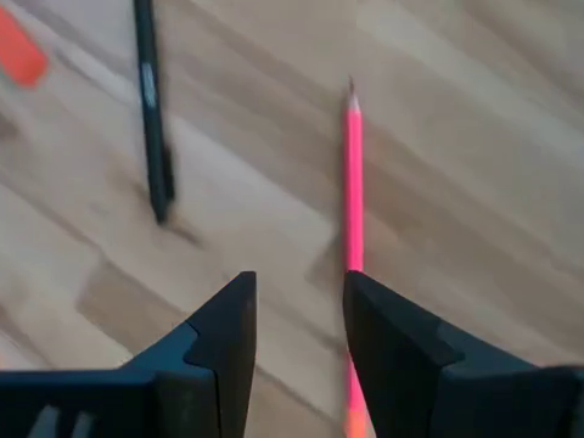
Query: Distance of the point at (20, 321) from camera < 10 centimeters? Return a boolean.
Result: false
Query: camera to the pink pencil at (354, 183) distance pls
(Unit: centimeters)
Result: about 20.1 centimeters
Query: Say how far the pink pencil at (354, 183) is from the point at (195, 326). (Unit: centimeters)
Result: about 14.4 centimeters
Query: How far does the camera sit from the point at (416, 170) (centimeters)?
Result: about 19.8 centimeters
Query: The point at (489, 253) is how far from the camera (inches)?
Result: about 7.8 inches
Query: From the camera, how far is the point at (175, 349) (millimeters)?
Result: about 62 millimeters
